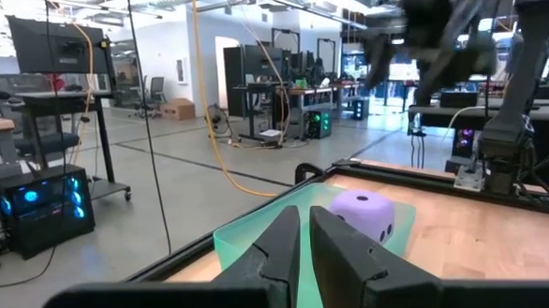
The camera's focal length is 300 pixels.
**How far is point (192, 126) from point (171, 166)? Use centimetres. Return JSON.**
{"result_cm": 228}

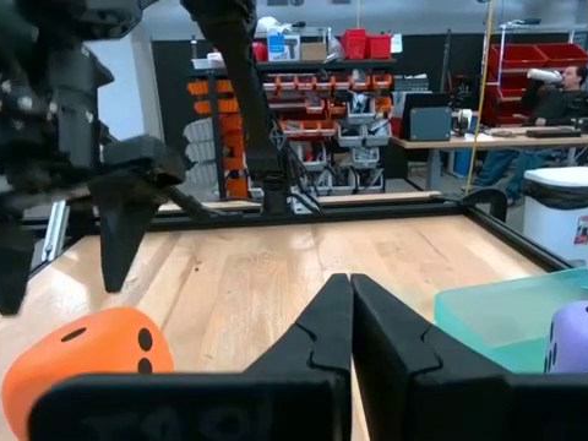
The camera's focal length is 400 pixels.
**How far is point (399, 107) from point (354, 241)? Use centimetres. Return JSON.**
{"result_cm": 189}

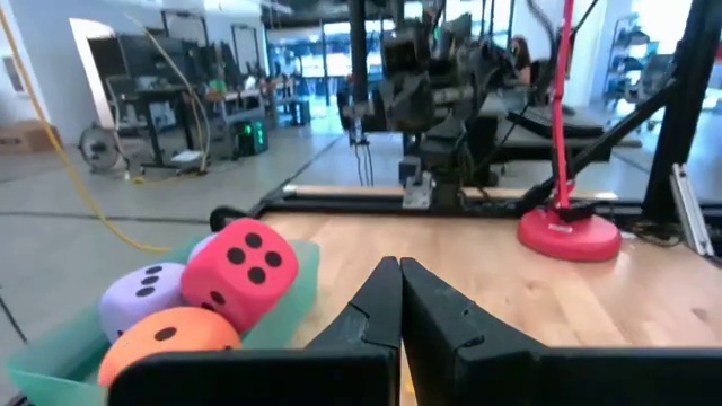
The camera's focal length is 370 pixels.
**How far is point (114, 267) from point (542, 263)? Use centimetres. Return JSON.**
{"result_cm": 238}

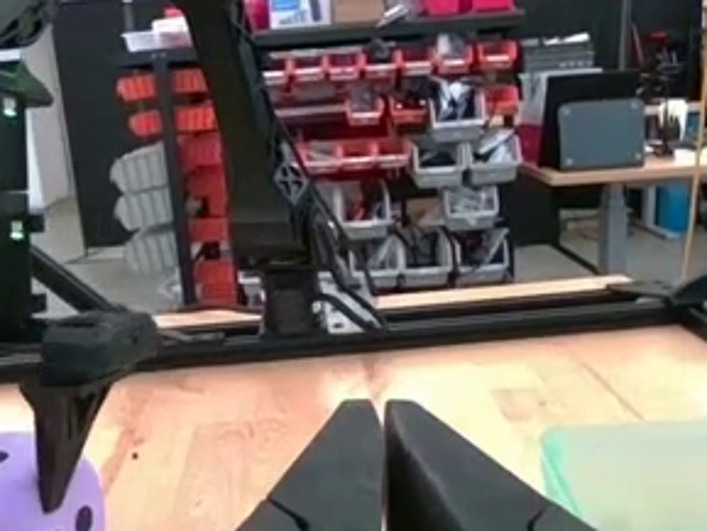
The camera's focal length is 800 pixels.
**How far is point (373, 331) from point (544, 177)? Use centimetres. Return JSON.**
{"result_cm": 156}

